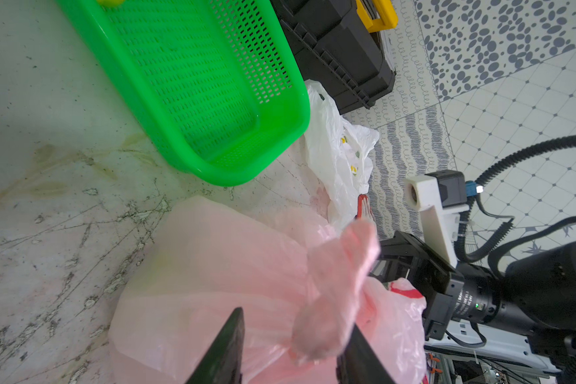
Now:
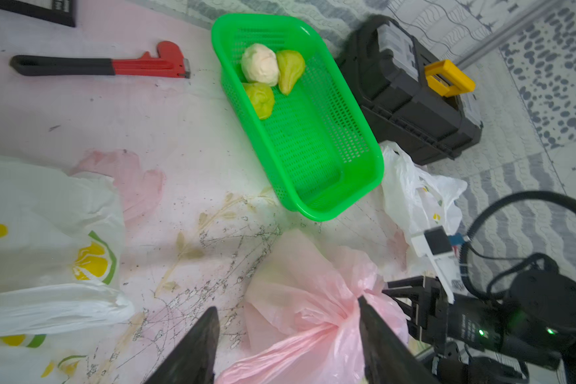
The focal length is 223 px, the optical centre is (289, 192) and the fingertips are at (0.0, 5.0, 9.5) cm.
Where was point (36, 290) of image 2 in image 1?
out of view
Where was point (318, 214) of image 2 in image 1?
[229, 174]
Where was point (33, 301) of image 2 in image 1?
out of view
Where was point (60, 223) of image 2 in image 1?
out of view
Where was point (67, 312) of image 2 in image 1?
out of view
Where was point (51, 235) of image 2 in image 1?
out of view
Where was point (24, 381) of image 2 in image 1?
out of view
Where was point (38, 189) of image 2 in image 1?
out of view
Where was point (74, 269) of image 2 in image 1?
out of view
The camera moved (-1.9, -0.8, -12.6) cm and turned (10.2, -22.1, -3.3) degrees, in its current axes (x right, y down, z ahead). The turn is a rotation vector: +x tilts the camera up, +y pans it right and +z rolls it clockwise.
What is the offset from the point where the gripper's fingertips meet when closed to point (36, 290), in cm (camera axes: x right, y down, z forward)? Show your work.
In image 1: out of view, so can't triangulate
Estimated depth ~ 15.2 cm
Right of the camera ~ -17.3 cm
Down from the camera ~ 6.3 cm
Offset = (right, down, depth) - fingertips = (-17.3, 6.3, 15.2) - (0.0, 5.0, 9.5) = (-17.3, 1.3, 5.7) cm
Between the fingers? no
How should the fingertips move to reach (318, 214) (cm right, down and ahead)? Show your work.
In image 1: (229, 174)
Lens distortion: small
With the camera's turn undone = (229, 174) rotated by (-10.2, 22.1, 3.3) degrees = (317, 213)
Shift in x = 317 - 318 = -1 px, too small to triangulate
Estimated depth ~ 36.0 cm
Right of the camera ~ 4.7 cm
Down from the camera ~ 3.3 cm
Offset = (right, down, depth) - fingertips = (4.7, 3.3, 36.0) - (0.0, 5.0, 9.5) = (4.7, -1.7, 26.5) cm
Between the fingers? no
